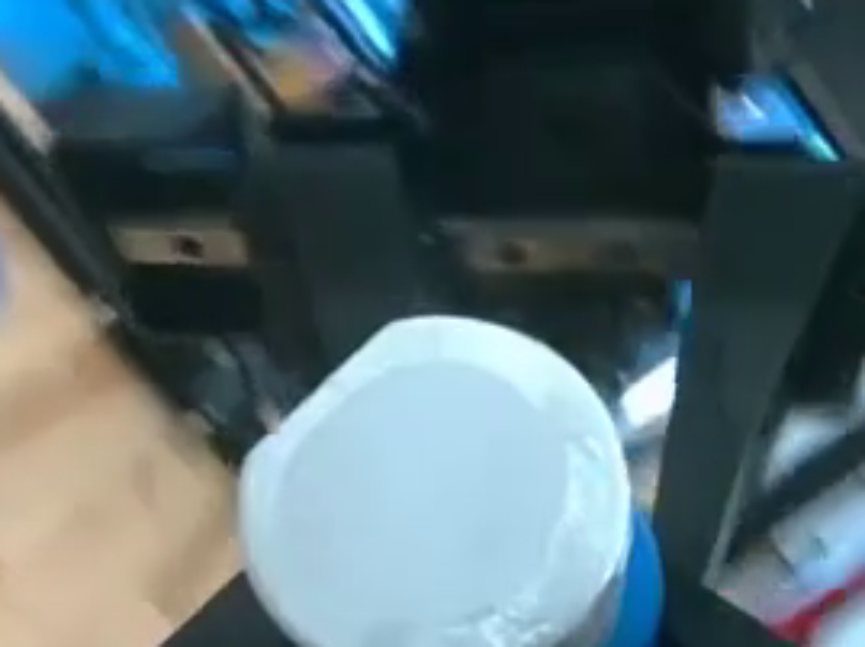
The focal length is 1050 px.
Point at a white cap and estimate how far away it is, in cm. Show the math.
Pixel: (435, 490)
Endpoints: (319, 390), (569, 640)
Size in the image = √((569 - 319)² + (640 - 390)²) = 354 px
Physical size ≈ 2.5 cm
Distance from the camera = focal length × physical size / size in the image = 1050 × 2.5 / 354 = 7.4 cm
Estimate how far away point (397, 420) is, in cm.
7.3
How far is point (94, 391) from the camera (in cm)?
68.5
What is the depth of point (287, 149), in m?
0.176
